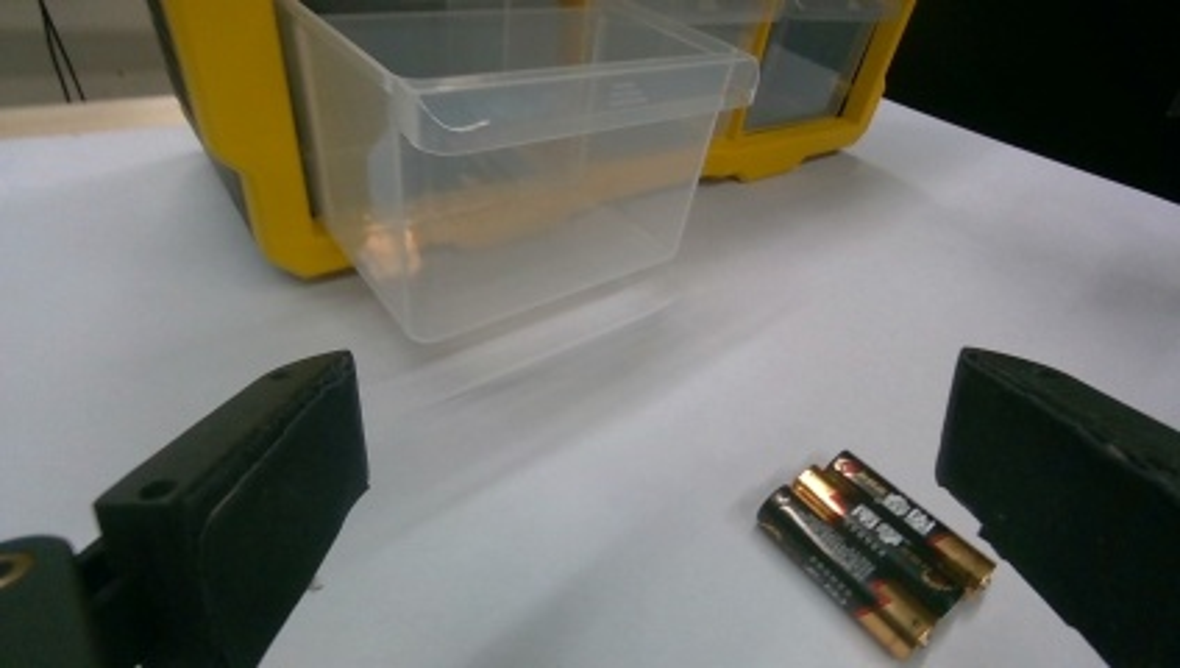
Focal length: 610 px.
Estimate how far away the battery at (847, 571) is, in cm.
16.3
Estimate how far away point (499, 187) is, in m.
0.165
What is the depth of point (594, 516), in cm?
17.4
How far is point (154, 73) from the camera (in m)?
1.201
